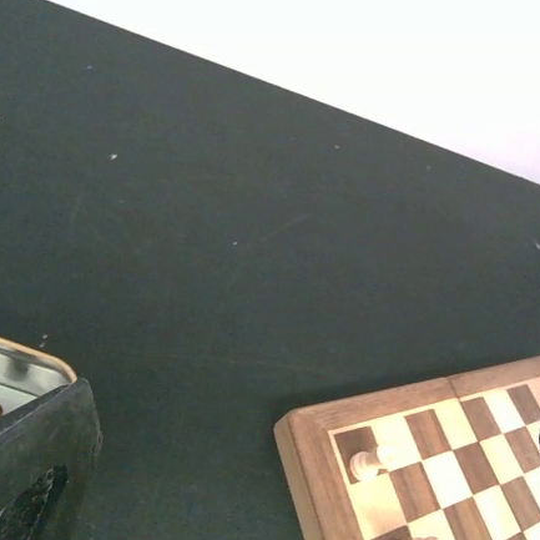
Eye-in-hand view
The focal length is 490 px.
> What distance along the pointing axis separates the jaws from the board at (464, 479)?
approx. 0.160 meters
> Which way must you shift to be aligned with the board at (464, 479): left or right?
right
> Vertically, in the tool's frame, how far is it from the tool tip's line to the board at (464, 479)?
down by 0.216 meters
